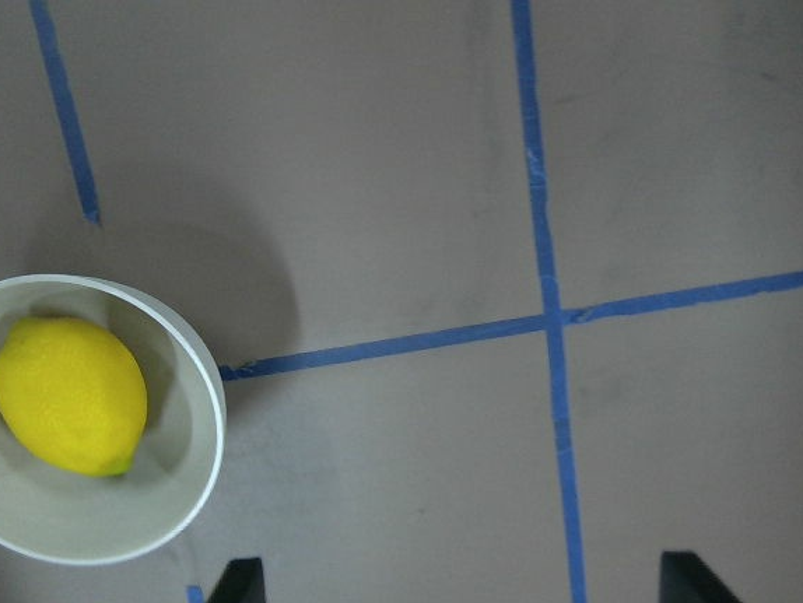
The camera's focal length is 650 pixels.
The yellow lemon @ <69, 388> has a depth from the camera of 13 inches.
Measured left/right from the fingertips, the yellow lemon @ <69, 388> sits 7 inches to the left.
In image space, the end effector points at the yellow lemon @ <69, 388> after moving up.
